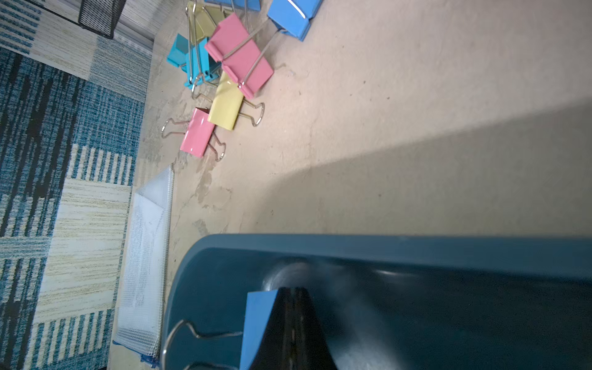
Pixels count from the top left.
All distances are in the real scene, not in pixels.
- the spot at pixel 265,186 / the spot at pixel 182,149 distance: 0.134 m
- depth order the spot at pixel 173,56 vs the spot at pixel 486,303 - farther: the spot at pixel 173,56
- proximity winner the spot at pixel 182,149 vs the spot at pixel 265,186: the spot at pixel 265,186
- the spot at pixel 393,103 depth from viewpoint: 0.118 m
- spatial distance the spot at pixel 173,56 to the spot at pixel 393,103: 0.249 m
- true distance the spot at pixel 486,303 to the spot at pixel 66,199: 0.639 m
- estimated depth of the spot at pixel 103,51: 0.499 m
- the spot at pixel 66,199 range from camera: 0.426 m
